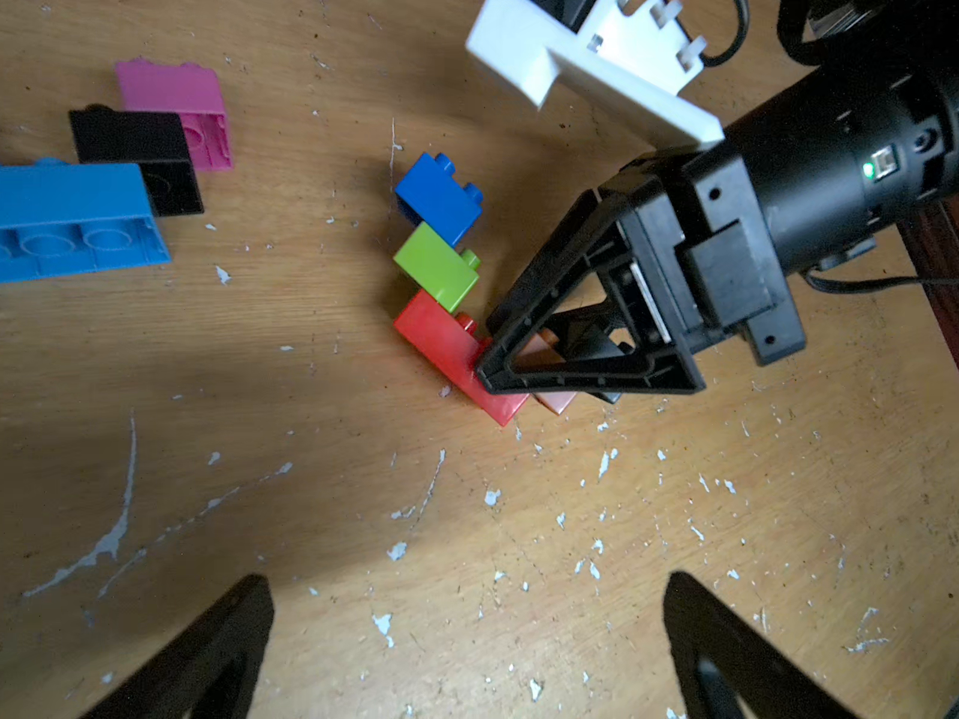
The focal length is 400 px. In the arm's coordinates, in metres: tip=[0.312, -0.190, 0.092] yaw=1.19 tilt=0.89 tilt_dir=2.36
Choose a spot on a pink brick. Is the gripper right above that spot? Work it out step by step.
Pink brick: pixel (180, 105)
Going straight down, the gripper lands at: (371, 556)
Offset right in the image ~ -0.089 m
Offset up in the image ~ 0.151 m
Image right, in the arm's axes = (cos(yaw), sin(yaw)) = (cos(1.19), sin(1.19)) = (0.372, 0.928)
Image up, in the arm's axes = (-sin(yaw), cos(yaw)) = (-0.928, 0.372)
Move = offset right * image right + offset up * image up = -0.089 * (0.372, 0.928) + 0.151 * (-0.928, 0.372) = (-0.173, -0.026) m
Goal = tip + move = (0.312, -0.190) + (-0.173, -0.026) = (0.139, -0.216) m
Distance to move = sqrt((-0.173)**2 + (-0.026)**2) = 0.175 m
Lined up (within 0.02 m)? 0.175 >= 0.02, so no
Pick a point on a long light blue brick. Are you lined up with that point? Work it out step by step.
Long light blue brick: pixel (13, 223)
Going straight down, the gripper lands at: (371, 556)
Offset right in the image ~ -0.121 m
Offset up in the image ~ 0.094 m
Image right, in the arm's axes = (cos(yaw), sin(yaw)) = (cos(1.19), sin(1.19)) = (0.372, 0.928)
Image up, in the arm's axes = (-sin(yaw), cos(yaw)) = (-0.928, 0.372)
Move = offset right * image right + offset up * image up = -0.121 * (0.372, 0.928) + 0.094 * (-0.928, 0.372) = (-0.132, -0.077) m
Goal = tip + move = (0.312, -0.190) + (-0.132, -0.077) = (0.180, -0.267) m
Distance to move = sqrt((-0.132)**2 + (-0.077)**2) = 0.153 m
Lined up (within 0.02 m)? 0.153 >= 0.02, so no
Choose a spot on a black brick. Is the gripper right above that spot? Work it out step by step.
Black brick: pixel (137, 155)
Going straight down, the gripper lands at: (371, 556)
Offset right in the image ~ -0.098 m
Offset up in the image ~ 0.126 m
Image right, in the arm's axes = (cos(yaw), sin(yaw)) = (cos(1.19), sin(1.19)) = (0.372, 0.928)
Image up, in the arm's axes = (-sin(yaw), cos(yaw)) = (-0.928, 0.372)
Move = offset right * image right + offset up * image up = -0.098 * (0.372, 0.928) + 0.126 * (-0.928, 0.372) = (-0.153, -0.044) m
Goal = tip + move = (0.312, -0.190) + (-0.153, -0.044) = (0.159, -0.234) m
Distance to move = sqrt((-0.153)**2 + (-0.044)**2) = 0.159 m
Lined up (within 0.02 m)? 0.159 >= 0.02, so no
